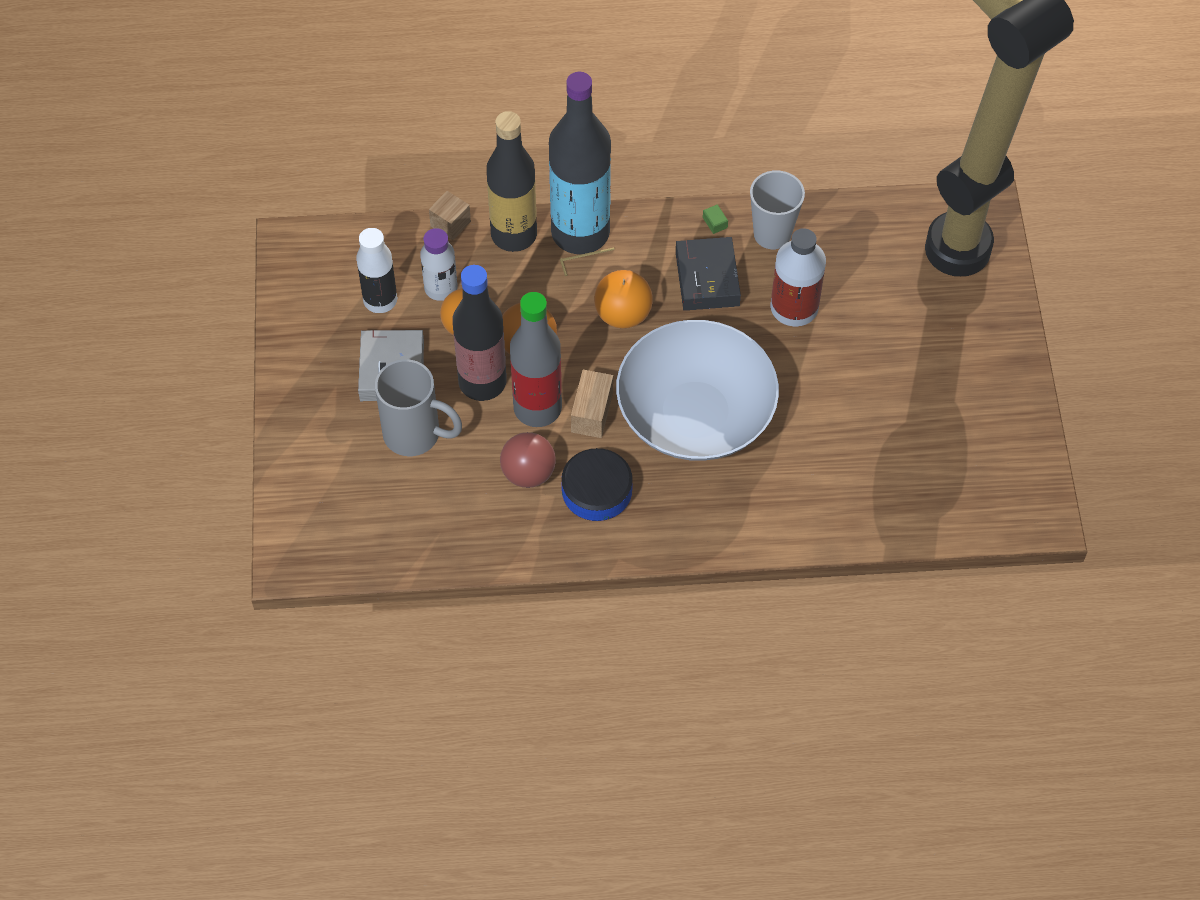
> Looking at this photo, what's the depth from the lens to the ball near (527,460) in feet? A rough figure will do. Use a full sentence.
In camera coordinates, the ball near (527,460) has a depth of 9ft.
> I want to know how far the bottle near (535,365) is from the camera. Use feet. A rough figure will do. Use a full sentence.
The bottle near (535,365) is at a depth of 9ft.
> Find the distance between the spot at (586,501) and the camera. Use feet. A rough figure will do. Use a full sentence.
Relative to the camera, the spot at (586,501) sits at a depth of 9ft.
